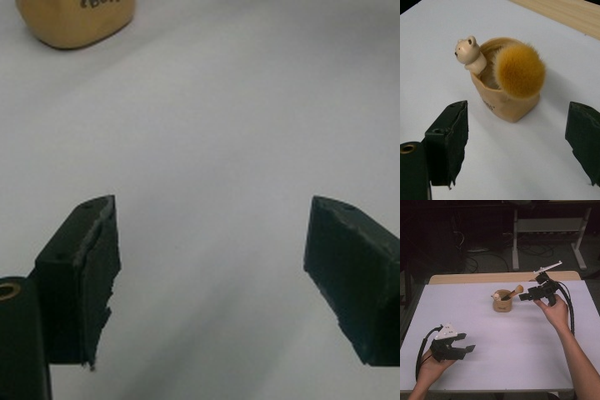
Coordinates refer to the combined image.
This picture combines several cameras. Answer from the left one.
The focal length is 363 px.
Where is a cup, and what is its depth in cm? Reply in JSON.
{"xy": [77, 22], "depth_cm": 24.4}
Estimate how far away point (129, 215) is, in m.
0.190
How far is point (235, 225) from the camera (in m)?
0.188
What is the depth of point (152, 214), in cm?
19.1
